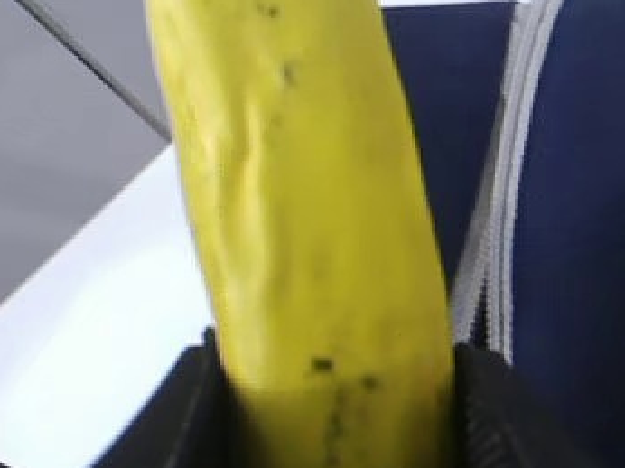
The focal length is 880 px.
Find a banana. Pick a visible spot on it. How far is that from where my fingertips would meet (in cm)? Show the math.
Where the fingertips would meet: at (338, 401), depth ~ 12.1 cm
Banana: at (309, 214), depth ~ 10.0 cm
Ahead = object depth - fingertip depth = 10.0 - 12.1 = -2.1 cm
Right of the fingertips ~ -0.3 cm
Down from the fingertips ~ -2.6 cm
Distance = sqrt(ahead**2 + right**2 + down**2) = sqrt((-2.1)**2 + (-0.3)**2 + (-2.6)**2) = 3.4 cm
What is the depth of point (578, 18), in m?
0.207
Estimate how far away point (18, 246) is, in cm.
106.0
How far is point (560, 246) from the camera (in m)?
0.179
